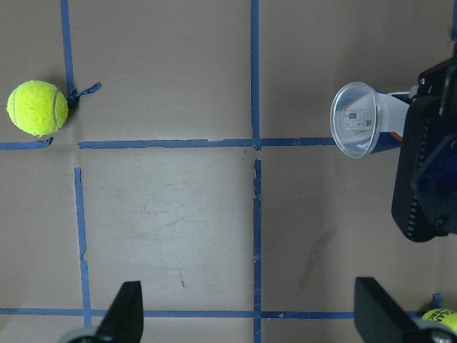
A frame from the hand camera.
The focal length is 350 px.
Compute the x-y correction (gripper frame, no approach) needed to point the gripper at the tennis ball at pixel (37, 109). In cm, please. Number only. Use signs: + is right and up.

[-22.2, 9.4]

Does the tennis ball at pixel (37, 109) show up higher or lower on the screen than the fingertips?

higher

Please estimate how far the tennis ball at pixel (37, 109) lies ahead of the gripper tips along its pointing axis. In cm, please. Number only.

25.3

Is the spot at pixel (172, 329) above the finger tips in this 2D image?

no

